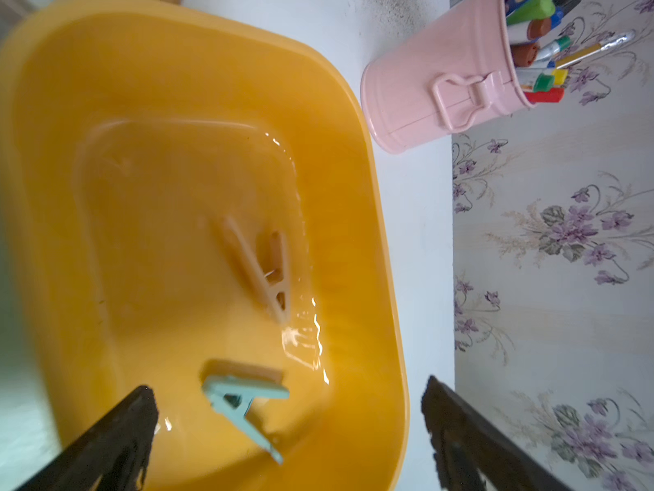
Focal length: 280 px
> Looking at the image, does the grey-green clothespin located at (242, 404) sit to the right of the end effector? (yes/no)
No
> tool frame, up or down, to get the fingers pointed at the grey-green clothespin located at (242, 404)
Down
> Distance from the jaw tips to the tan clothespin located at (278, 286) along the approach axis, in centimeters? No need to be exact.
~10 cm
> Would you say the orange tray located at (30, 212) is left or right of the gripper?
Left
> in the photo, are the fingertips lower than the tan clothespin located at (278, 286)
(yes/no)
Yes
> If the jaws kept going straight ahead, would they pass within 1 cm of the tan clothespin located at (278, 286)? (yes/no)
No
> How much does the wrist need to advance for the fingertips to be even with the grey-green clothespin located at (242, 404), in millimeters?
~45 mm
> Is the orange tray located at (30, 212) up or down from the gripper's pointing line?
Up
